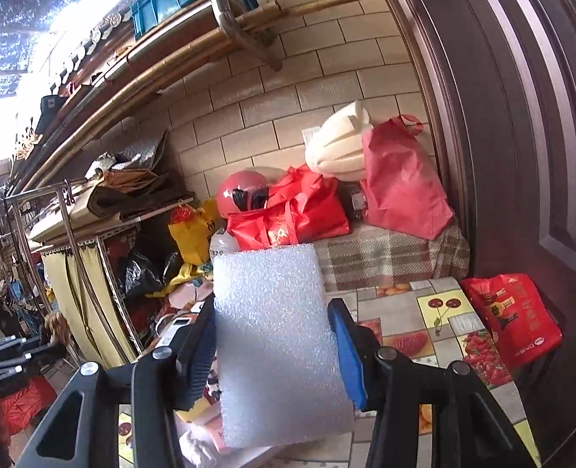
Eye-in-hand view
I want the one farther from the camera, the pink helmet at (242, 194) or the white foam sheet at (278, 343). The pink helmet, by depth.
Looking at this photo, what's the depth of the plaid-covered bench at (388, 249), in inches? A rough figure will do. Somewhere near 27 in.
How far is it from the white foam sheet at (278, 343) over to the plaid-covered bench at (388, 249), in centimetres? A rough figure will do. Somewhere around 66 cm.
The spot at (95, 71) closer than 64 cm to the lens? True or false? false
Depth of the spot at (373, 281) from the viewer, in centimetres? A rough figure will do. The camera is 74 cm from the spot at (373, 281).
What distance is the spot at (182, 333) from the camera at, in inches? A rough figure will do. 4 in, roughly.
